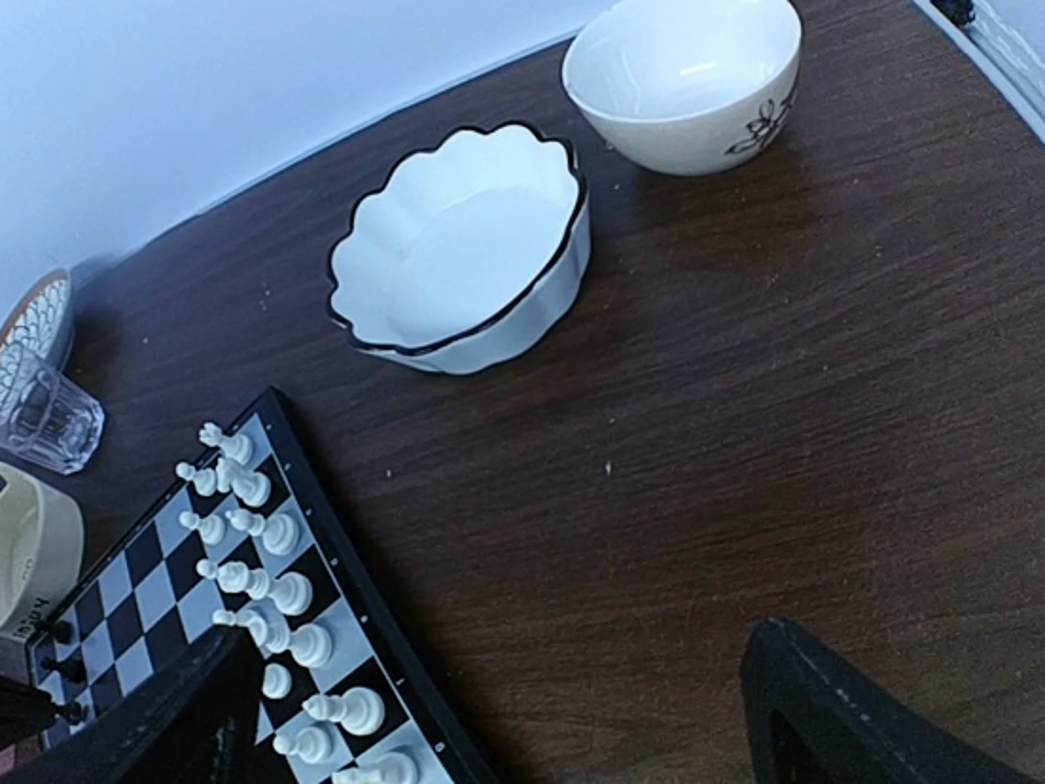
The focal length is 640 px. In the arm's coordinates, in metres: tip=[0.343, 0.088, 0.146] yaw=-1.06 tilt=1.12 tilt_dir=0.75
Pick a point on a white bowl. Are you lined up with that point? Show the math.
White bowl: at (682, 74)
Spot straight below the gripper: (678, 696)
Offset right in the image ≈ 0.062 m
Offset up in the image ≈ 0.284 m
Image right, in the arm's axes = (cos(yaw), sin(yaw)) = (cos(-1.06), sin(-1.06)) = (0.489, -0.872)
Image up, in the arm's axes = (-sin(yaw), cos(yaw)) = (0.872, 0.489)
Move = offset right · image right + offset up · image up = 0.062 · (0.489, -0.872) + 0.284 · (0.872, 0.489) = (0.278, 0.085) m
Goal = tip + move = (0.343, 0.088) + (0.278, 0.085) = (0.621, 0.173) m
Length of the move = √(0.278² + 0.085²) = 0.291 m
Lined up (within 0.02 m)? 0.291 ≥ 0.02, so no
